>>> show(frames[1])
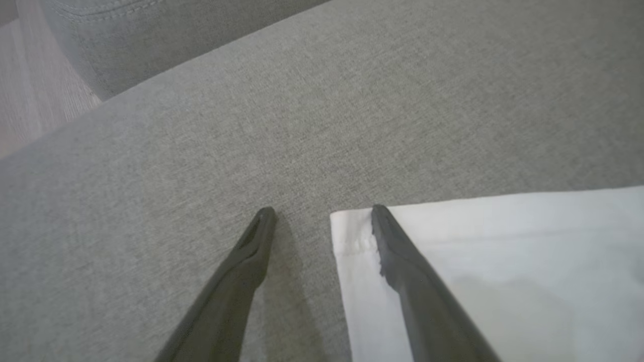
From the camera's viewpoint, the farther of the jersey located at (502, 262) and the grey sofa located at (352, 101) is the grey sofa.
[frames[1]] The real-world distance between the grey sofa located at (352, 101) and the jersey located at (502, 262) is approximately 0.092 m.
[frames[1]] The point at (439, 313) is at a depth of 0.060 m.
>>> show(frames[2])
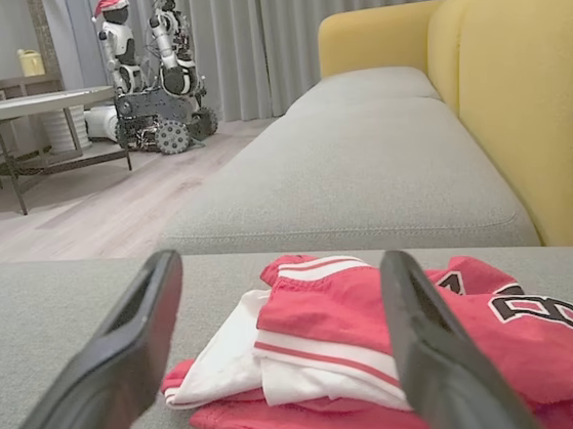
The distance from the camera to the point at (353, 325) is 0.292 m.
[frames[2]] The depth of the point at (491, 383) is 0.073 m.
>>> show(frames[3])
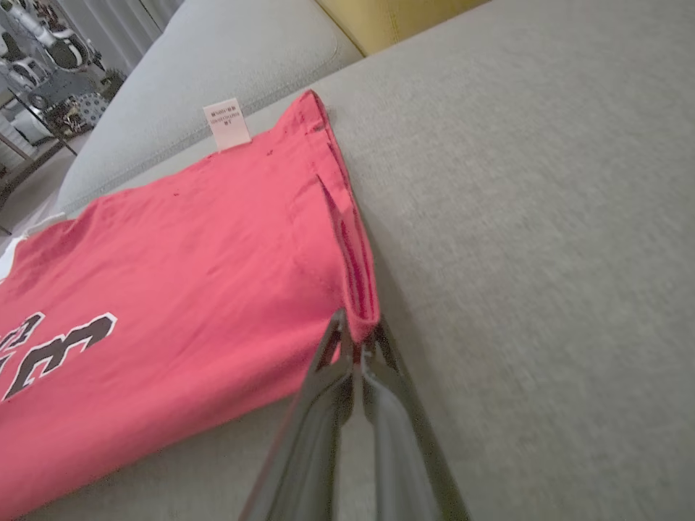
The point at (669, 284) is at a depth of 0.112 m.
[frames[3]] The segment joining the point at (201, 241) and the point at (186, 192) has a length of 0.074 m.
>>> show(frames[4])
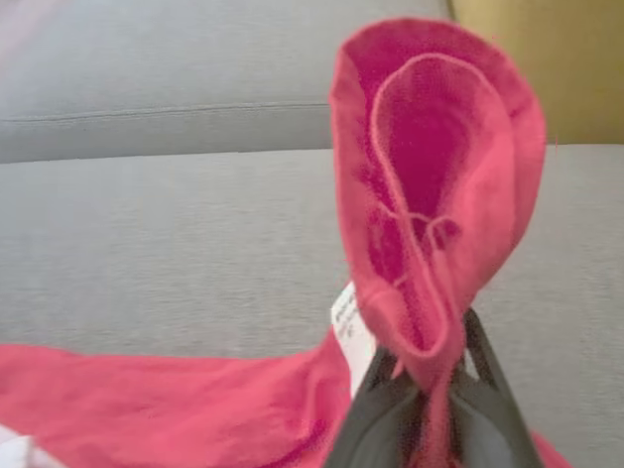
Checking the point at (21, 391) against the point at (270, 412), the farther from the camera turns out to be the point at (21, 391).
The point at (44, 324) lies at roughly 0.322 m from the camera.
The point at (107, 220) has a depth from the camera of 0.390 m.
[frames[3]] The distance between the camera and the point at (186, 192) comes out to 0.270 m.
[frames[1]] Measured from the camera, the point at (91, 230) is 0.105 m away.
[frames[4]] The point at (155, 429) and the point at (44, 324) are 0.118 m apart.
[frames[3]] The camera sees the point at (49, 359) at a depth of 0.186 m.
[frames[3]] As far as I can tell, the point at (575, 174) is 0.152 m from the camera.
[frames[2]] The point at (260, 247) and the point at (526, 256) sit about 0.354 m from each other.
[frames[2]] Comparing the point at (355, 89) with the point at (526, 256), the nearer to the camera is the point at (526, 256).
